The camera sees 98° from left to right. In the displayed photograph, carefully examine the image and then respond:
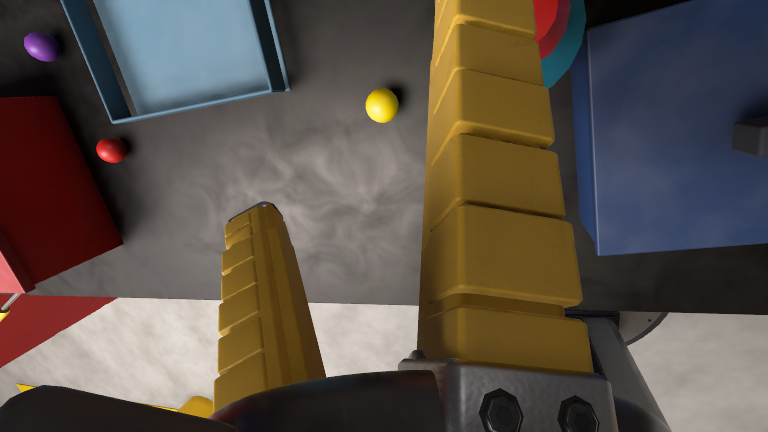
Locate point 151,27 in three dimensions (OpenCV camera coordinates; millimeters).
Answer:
(-257, -208, 372)

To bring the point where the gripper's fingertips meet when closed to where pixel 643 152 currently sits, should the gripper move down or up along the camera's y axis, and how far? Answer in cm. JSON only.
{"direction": "up", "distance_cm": 2.7}

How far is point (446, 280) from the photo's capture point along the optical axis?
4.5 cm

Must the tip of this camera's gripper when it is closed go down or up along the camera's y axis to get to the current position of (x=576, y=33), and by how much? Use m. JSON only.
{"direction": "up", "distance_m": 0.069}

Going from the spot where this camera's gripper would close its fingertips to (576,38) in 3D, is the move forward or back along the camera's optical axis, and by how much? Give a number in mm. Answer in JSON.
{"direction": "forward", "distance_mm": 20}

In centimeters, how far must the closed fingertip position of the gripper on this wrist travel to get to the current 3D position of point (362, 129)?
22.8

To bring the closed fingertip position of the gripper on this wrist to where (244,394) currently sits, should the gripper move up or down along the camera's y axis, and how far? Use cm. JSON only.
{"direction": "down", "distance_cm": 6.1}

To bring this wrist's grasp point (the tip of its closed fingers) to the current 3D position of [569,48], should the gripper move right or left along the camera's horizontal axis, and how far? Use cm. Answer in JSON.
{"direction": "right", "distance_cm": 8.0}

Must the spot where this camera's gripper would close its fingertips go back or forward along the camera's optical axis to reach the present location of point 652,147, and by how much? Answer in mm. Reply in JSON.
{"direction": "forward", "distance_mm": 91}

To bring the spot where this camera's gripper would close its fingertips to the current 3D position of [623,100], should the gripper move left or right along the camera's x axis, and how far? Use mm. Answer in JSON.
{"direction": "right", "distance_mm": 151}

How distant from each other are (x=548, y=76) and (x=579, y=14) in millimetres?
28

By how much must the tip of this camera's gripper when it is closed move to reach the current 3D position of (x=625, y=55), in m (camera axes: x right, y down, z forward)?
(0.146, -0.086, 0.077)

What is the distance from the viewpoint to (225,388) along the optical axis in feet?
0.282

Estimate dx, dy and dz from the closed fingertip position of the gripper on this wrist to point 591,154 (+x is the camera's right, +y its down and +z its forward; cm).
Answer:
(14.1, -2.8, 10.4)

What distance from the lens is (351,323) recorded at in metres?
1.562

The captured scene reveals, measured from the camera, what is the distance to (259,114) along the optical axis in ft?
1.245

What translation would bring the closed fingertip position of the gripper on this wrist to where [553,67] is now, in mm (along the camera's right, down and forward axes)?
(73, -55, 24)

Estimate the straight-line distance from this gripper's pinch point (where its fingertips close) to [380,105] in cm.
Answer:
18.9
